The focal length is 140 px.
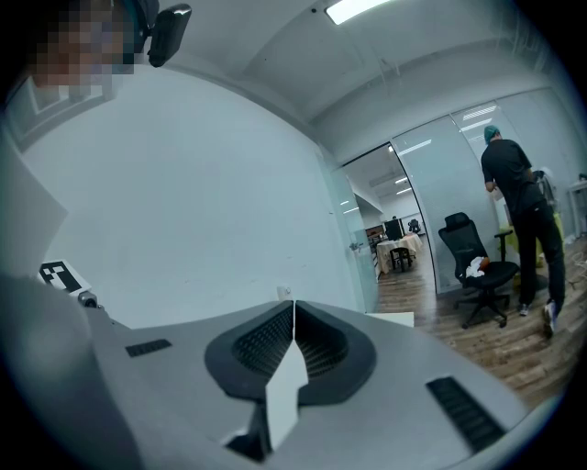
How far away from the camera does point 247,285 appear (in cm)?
58.0

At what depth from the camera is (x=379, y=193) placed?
11.942 feet

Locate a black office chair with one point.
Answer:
(496,274)

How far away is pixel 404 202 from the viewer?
3.525 m

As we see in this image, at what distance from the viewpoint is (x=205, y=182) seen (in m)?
0.556

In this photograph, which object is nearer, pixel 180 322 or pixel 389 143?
pixel 180 322

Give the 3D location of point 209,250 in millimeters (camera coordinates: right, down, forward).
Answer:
(-345, 67, 504)

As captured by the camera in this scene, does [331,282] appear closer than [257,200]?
No

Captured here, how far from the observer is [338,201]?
4.869 ft

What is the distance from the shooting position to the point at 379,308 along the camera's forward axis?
1.596m

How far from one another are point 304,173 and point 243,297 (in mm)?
1128

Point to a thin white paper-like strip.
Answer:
(284,391)

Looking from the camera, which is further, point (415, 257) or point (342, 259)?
point (415, 257)

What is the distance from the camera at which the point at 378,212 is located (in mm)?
3738

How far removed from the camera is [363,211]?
3.881 m

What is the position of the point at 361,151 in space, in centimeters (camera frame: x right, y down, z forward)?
(102.2, -126.6, 182.0)

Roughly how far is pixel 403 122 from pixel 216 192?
8.157 feet

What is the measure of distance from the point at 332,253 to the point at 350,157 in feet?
5.446

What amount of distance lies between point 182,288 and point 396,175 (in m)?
4.891
